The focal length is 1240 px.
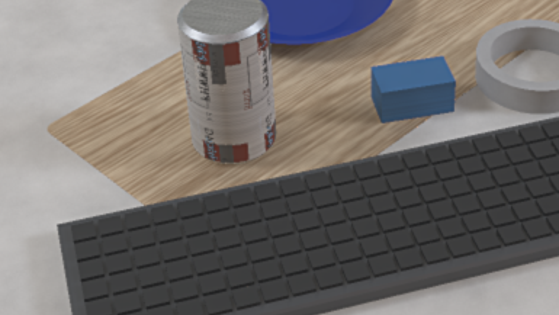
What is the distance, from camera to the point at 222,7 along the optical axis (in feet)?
2.97

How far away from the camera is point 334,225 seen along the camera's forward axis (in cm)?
87.9

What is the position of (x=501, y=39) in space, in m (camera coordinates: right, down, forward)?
(0.187, -0.098, 1.033)

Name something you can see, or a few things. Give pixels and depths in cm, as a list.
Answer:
- block (413, 89): 96.9 cm
- can (228, 76): 89.8 cm
- keyboard (356, 234): 87.3 cm

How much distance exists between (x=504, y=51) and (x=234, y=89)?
0.27 m

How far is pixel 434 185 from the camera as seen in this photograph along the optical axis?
0.91 meters

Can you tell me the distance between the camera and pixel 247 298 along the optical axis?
2.733 feet

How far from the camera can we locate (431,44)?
3.488 ft

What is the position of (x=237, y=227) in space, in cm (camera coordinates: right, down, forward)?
(-3.0, 4.9, 88.8)

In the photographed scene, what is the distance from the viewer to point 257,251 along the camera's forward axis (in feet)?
2.84

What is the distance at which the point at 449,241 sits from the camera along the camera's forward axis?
0.86 m

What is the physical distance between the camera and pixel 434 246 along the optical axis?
85.9 centimetres
